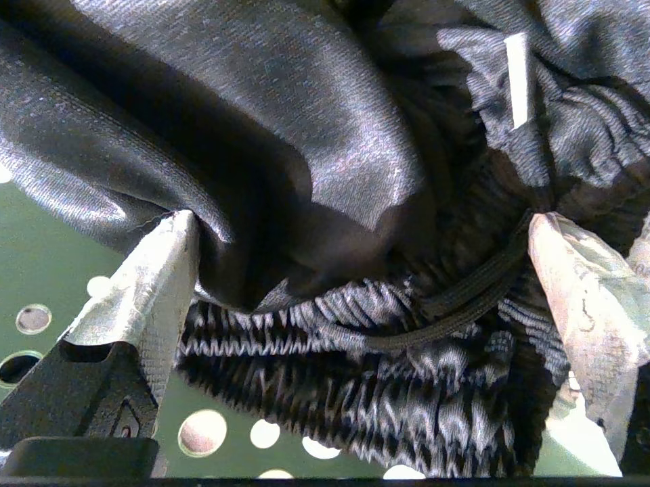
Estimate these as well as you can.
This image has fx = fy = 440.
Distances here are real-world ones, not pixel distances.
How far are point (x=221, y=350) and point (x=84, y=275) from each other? 8.7 centimetres
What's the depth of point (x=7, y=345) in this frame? 18.2 centimetres
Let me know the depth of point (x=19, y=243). 19.5 centimetres
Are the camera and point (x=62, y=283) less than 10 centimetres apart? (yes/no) no
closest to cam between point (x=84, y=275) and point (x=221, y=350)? point (x=221, y=350)
